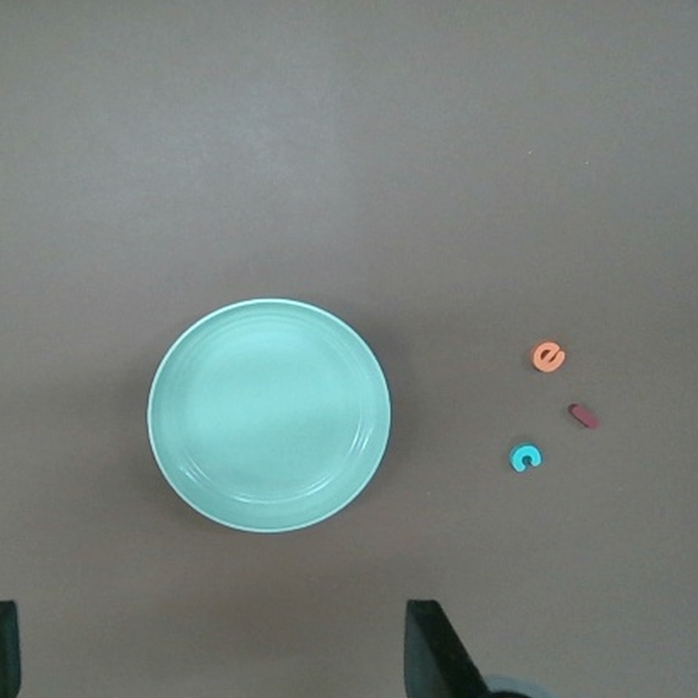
Q1. Along the tool's pointing axis, how far past the tip is the green plate at pixel column 271, row 394?
A1. 39.0 centimetres

Q2. State the lateral offset of the green plate at pixel column 271, row 394 with respect to the gripper tips.
A2. Right by 2.3 centimetres

Q3. Vertically, in the gripper's view, how far is the green plate at pixel column 271, row 394 from the jaws' center line?
A3. Up by 0.5 centimetres

